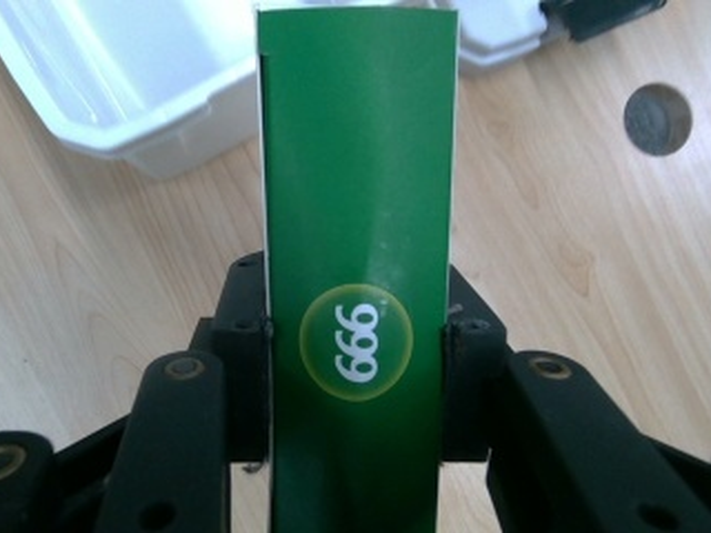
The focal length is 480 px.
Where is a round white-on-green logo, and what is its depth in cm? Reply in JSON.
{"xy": [356, 338], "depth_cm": 7.7}
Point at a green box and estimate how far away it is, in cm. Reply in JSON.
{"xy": [356, 61], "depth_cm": 7.1}
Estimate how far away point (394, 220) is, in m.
0.07
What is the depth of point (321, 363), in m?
0.08
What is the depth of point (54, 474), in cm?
6.2
